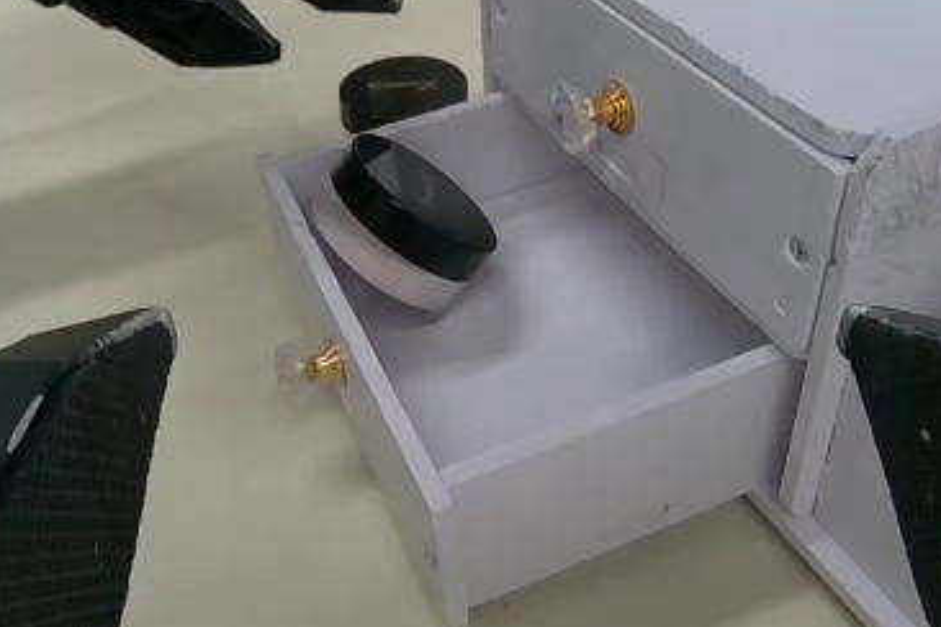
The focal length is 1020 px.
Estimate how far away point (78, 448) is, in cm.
7.5
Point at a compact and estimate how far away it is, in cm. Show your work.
Pixel: (389, 214)
Opposite edges: (331, 170), (471, 279)
Size in the image = sqrt((471 - 331)**2 + (279 - 170)**2) = 177 px
Actual size ~ 5.0 cm
Distance from the camera = focal length * actual size / size in the image = 1020 * 5.0 / 177 = 28.8 cm
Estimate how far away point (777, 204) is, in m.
0.211
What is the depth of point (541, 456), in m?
0.216
